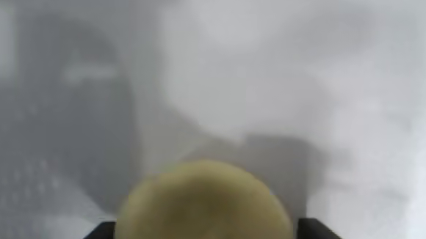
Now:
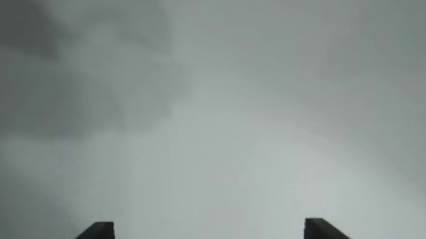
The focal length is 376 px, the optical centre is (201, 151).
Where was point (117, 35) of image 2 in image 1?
out of view
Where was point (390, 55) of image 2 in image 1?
out of view
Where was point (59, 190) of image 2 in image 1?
out of view
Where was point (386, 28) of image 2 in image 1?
out of view
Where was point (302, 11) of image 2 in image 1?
out of view
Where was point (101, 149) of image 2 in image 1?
out of view
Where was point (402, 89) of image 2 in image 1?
out of view
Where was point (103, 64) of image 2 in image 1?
out of view
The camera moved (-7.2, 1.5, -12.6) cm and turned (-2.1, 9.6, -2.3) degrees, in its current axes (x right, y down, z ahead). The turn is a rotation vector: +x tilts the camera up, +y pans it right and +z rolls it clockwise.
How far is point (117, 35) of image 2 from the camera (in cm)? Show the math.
Match in image 1: out of view, so can't triangulate
Estimated depth ≈ 26.3 cm
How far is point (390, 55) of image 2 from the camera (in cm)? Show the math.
Match in image 1: out of view, so can't triangulate
Estimated depth ≈ 27.2 cm
